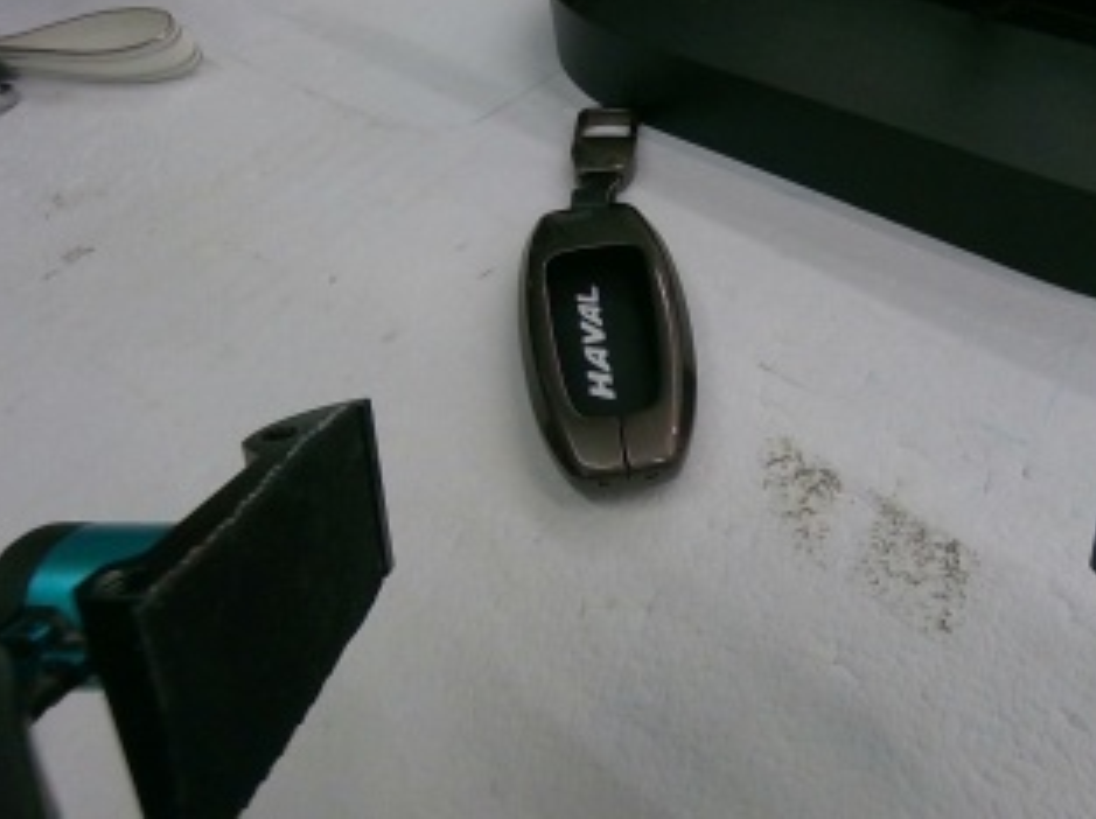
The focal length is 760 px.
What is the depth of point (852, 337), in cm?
19.7
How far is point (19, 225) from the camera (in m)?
0.24
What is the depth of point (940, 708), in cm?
13.9
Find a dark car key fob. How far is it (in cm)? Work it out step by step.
Location: (604, 320)
Edge pixels: (522, 312), (678, 286)
Apparent size = √((678 − 522)² + (312 − 286)²) = 158 px
True size ≈ 3.8 cm
Distance = focal length × true size ÷ apparent size = 760 × 3.8 ÷ 158 = 18.3 cm
